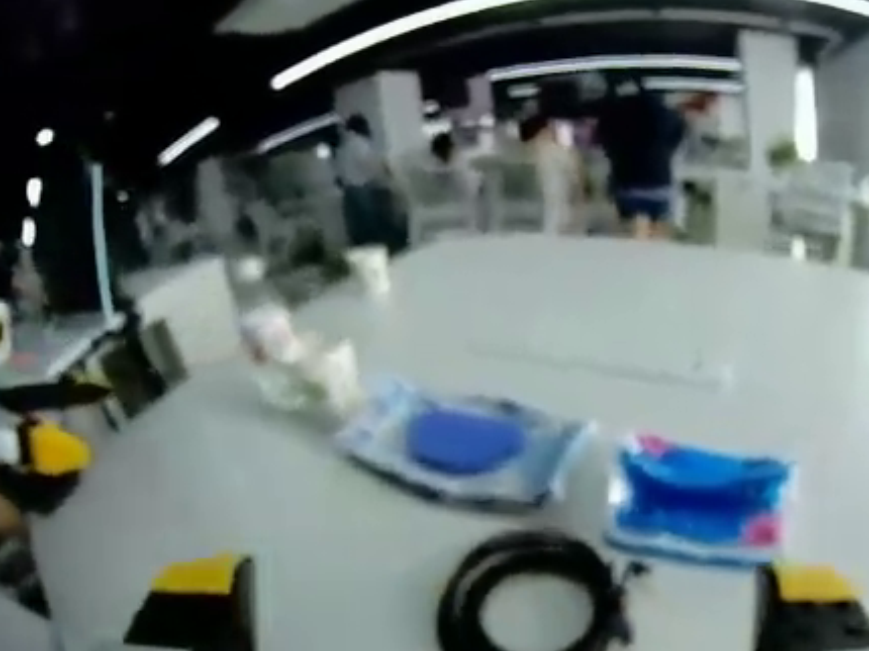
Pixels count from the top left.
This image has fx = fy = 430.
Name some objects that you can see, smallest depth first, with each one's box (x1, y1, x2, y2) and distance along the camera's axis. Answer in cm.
blue wet wipes pack: [606, 437, 792, 566]; 27.7 cm
blue wet wipes pack: [335, 378, 590, 512]; 35.3 cm
white paper cup: [299, 340, 362, 414]; 39.8 cm
white paper cup: [346, 245, 390, 295]; 74.4 cm
white chair: [489, 156, 546, 232]; 260.2 cm
white chair: [398, 164, 479, 247]; 282.6 cm

